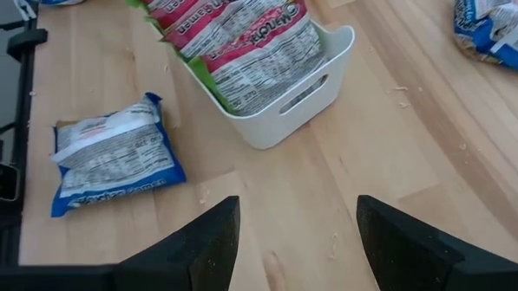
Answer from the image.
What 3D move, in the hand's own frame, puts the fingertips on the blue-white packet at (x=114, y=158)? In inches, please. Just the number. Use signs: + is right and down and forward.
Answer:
-6.8, 1.8, 6.6
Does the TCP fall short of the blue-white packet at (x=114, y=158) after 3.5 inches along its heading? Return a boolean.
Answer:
True
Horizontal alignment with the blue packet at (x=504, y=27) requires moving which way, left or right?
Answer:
right
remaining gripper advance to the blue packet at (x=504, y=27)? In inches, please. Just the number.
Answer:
8.8
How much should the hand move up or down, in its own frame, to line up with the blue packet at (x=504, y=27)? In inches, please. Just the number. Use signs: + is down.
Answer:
-3.2
